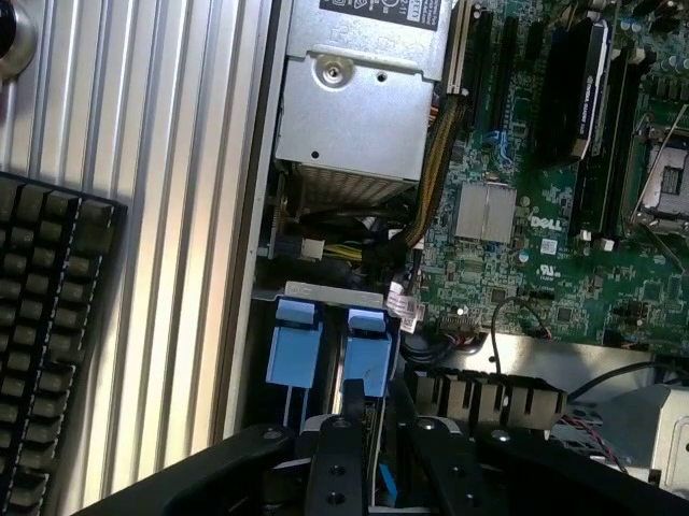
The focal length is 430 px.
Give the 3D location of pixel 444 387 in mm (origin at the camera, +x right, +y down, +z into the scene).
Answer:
(63, 79, 267)

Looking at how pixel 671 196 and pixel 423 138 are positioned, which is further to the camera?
pixel 671 196

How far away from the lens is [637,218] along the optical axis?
1.126 ft

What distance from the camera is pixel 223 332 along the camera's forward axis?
13.81 inches

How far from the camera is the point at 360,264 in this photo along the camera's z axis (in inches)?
10.90

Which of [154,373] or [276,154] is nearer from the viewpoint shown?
[276,154]

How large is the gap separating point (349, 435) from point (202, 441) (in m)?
0.302

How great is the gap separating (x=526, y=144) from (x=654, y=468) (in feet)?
0.797

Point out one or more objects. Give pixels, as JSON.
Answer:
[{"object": "cables", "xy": [431, 183]}]

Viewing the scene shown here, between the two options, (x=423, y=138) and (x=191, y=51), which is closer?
(x=423, y=138)

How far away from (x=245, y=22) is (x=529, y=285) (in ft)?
1.027

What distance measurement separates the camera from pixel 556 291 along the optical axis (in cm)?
34.5

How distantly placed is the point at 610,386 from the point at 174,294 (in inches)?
14.86

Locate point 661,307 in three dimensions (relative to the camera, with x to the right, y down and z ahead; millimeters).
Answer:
(268, 38, 353)

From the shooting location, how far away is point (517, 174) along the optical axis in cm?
33.7

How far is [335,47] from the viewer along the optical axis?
17.5cm

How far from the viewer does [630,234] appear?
0.347 metres

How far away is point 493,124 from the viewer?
0.327 meters
